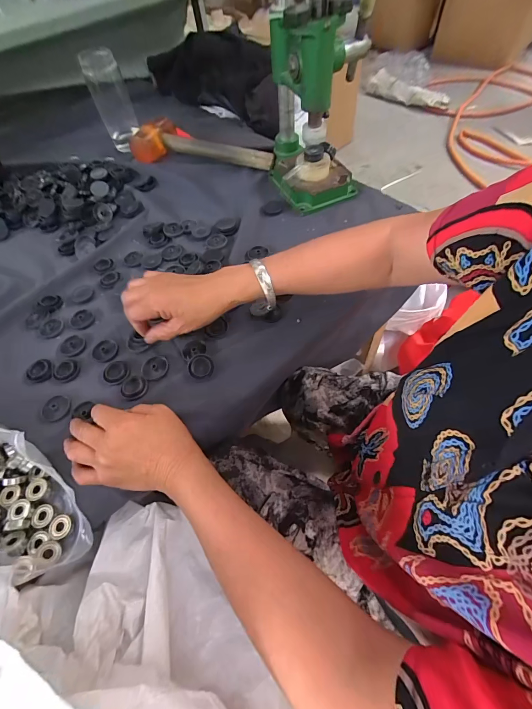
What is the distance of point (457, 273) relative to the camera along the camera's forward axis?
0.976 feet

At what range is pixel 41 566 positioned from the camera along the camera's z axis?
296 mm

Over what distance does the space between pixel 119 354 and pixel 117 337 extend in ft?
0.090

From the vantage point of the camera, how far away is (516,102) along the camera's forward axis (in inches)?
69.97

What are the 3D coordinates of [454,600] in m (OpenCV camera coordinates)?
(0.109, 0.143, 0.187)

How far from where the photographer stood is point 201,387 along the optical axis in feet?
1.271

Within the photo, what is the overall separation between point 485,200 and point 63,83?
43.69 inches

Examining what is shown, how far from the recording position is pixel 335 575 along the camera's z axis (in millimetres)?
357

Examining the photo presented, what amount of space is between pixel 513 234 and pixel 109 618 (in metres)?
0.448

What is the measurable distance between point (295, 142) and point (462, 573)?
68.5cm

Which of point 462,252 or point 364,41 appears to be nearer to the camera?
point 462,252

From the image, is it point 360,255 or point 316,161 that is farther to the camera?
point 316,161

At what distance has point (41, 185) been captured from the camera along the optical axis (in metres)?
0.600

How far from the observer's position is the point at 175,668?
28.6 centimetres

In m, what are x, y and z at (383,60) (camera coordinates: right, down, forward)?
(0.712, -1.780, 1.958)

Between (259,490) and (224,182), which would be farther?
(224,182)

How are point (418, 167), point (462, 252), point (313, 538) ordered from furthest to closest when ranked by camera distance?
point (418, 167), point (313, 538), point (462, 252)

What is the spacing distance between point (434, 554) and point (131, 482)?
273 mm

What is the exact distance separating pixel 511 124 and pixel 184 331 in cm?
220.9

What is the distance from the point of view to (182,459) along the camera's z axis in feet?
1.032

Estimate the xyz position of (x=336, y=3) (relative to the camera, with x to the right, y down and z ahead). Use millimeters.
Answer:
(91, -450, 414)

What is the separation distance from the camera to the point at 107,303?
0.483m

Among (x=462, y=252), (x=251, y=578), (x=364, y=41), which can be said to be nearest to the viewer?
(x=251, y=578)
